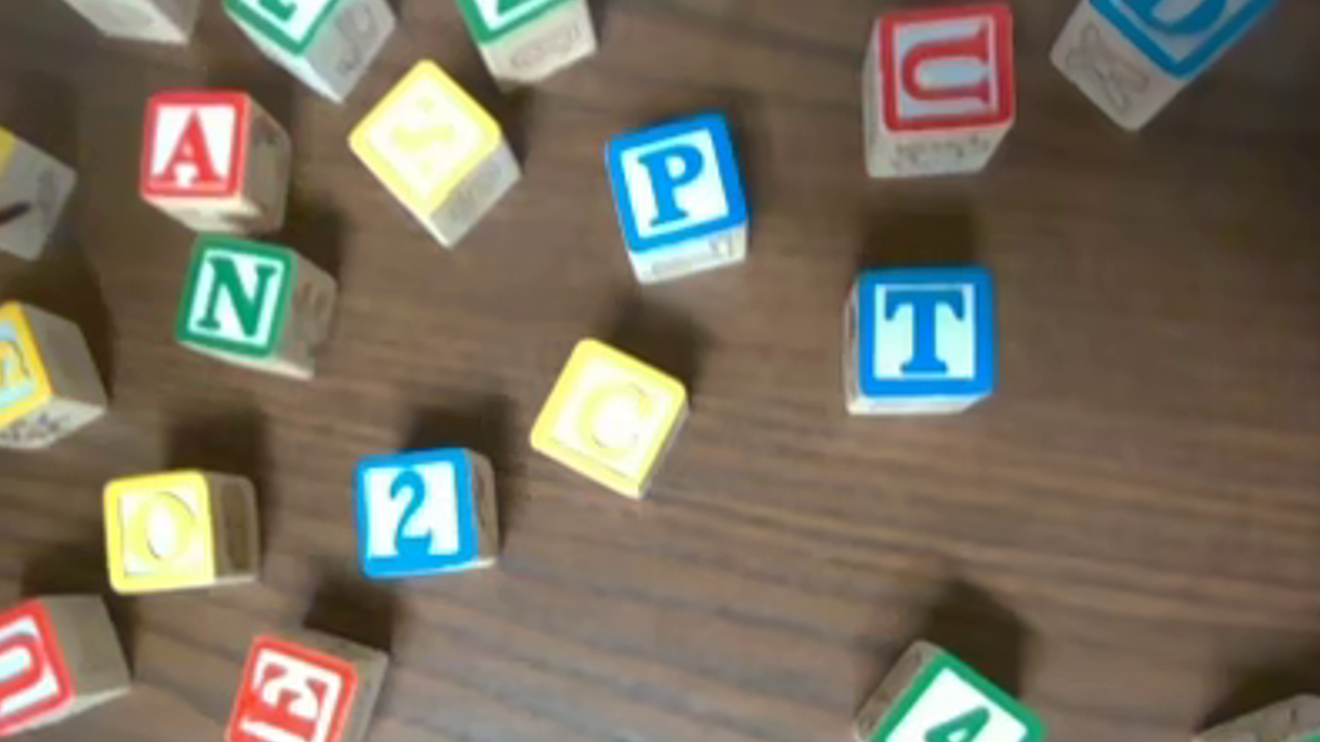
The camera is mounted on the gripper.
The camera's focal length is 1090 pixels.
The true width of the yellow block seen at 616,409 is 1.2 inches.
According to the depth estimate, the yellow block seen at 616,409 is 10.4 inches from the camera.
